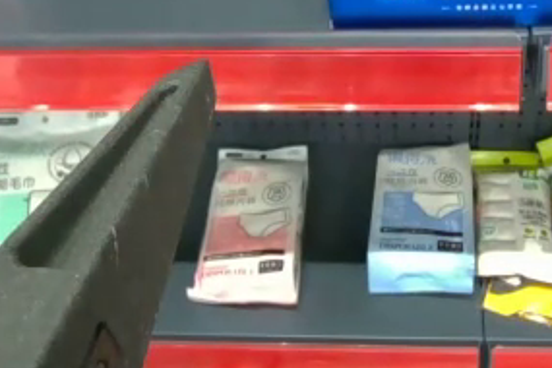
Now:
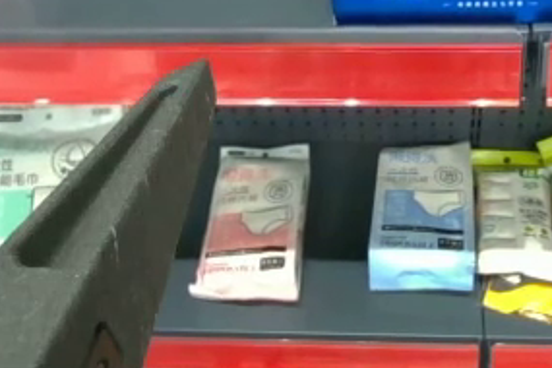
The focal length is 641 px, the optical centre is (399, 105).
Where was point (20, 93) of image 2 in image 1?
[14, 99]
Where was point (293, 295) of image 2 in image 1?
[292, 298]
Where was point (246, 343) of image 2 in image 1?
[245, 347]
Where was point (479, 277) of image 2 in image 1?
[479, 280]
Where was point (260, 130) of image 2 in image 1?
[258, 132]
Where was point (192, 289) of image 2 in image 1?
[190, 293]
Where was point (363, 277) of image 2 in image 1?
[362, 280]
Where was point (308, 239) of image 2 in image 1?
[307, 241]
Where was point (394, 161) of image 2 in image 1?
[393, 163]
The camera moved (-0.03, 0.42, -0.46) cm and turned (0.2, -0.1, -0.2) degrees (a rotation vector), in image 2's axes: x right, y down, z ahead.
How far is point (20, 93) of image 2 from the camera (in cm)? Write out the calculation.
In image 1: (14, 99)
Lens distortion: small
Corrected for the turn = (14, 99) rotated by (-0.2, 0.1, 0.2) degrees = (16, 100)
Parallax in y = 100 - 93 = 7 px, too small to triangulate
Estimated depth: about 41.5 cm
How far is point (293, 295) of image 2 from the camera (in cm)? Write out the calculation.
In image 1: (292, 298)
Lens distortion: small
Corrected for the turn = (292, 298) rotated by (-0.2, 0.1, 0.2) degrees = (292, 300)
Parallax in y = 300 - 295 = 5 px, too small to triangulate
Estimated depth: about 71.7 cm
